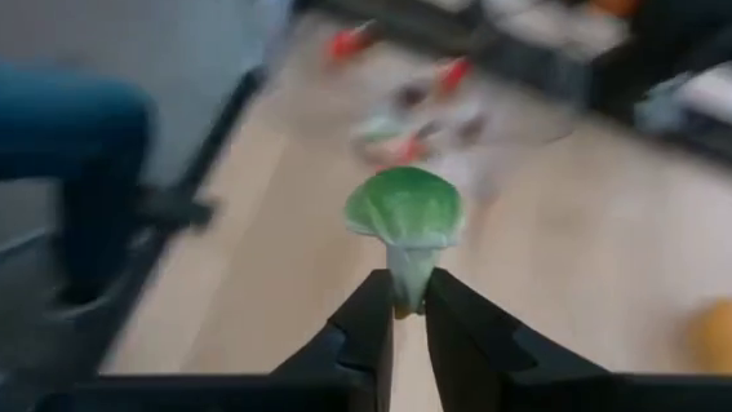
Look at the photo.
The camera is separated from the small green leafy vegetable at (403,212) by 3.7 in.
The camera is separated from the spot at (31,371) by 8.5 in.
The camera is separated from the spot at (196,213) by 12.4 in.
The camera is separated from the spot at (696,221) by 16.9 in.
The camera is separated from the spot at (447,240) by 3.7 in.
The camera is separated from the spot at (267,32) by 15.3 in.
